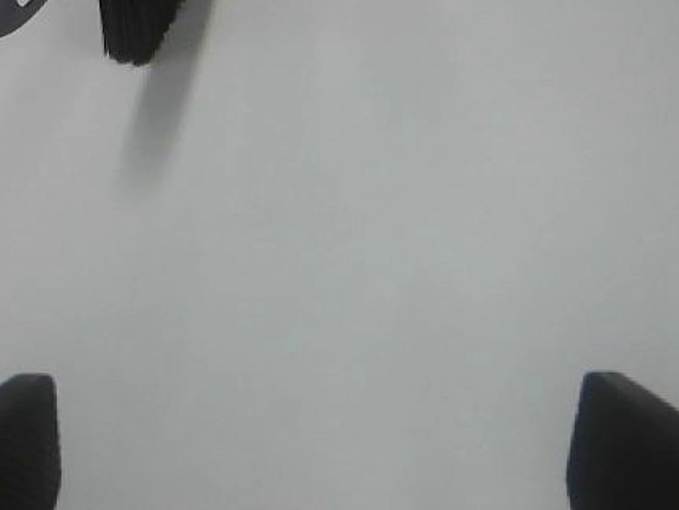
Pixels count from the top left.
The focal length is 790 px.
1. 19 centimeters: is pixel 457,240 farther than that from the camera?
yes
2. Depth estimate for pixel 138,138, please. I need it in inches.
18.6 inches
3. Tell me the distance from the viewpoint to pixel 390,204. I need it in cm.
43.4 centimeters
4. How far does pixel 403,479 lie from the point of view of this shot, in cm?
34.6 centimeters
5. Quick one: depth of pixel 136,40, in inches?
19.8 inches
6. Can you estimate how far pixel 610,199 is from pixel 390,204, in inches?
4.6 inches
